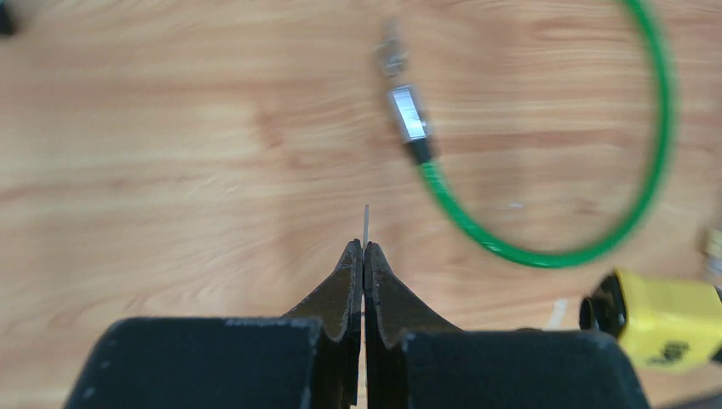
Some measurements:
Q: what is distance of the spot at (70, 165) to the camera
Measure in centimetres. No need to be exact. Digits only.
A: 23
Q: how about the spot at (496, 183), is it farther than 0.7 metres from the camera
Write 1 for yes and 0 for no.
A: 0
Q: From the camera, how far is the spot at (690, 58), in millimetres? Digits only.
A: 355
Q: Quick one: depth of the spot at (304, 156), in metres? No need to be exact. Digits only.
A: 0.27
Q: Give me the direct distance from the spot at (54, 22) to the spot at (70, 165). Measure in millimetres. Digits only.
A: 88
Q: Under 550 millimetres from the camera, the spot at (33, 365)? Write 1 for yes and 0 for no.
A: 1
